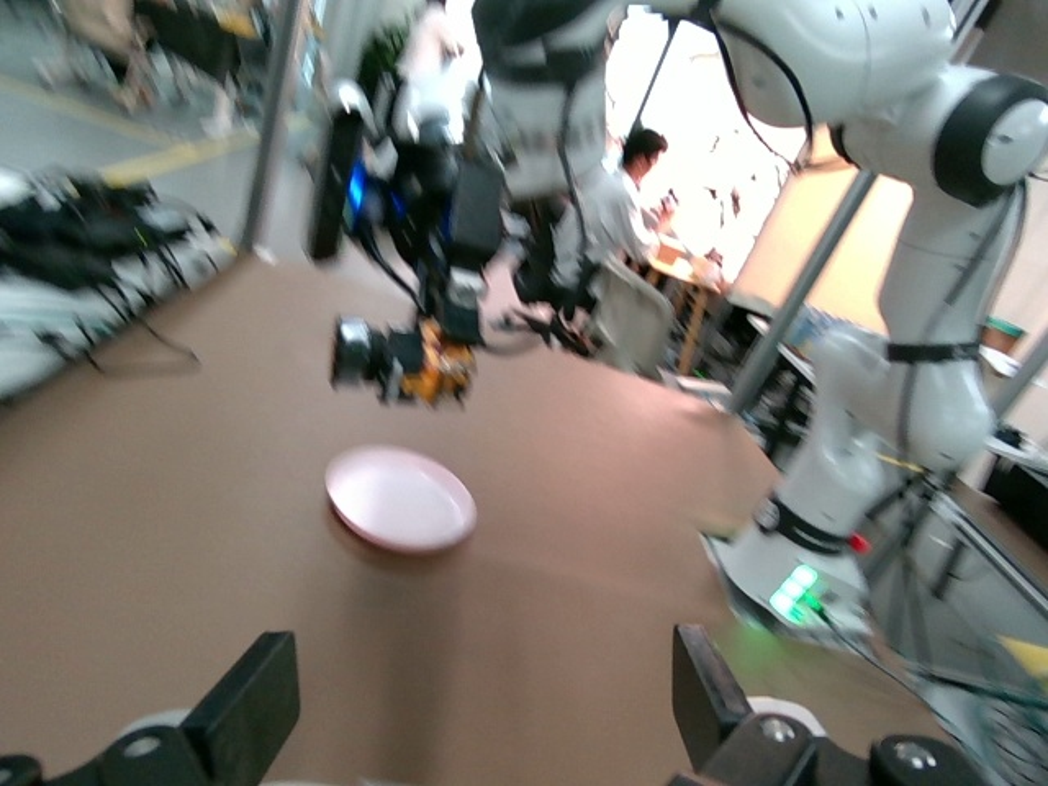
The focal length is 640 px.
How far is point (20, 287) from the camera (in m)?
0.947
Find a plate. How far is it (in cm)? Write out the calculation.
Location: (390, 495)
Opposite edges: (331, 500), (472, 500)
Size in the image = 472 - 331 = 141 px
True size: about 18.6 cm
Depth = focal length * true size / size in the image = 640 * 18.6 / 141 = 84.4 cm
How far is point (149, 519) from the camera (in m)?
0.659
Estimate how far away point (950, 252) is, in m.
0.639
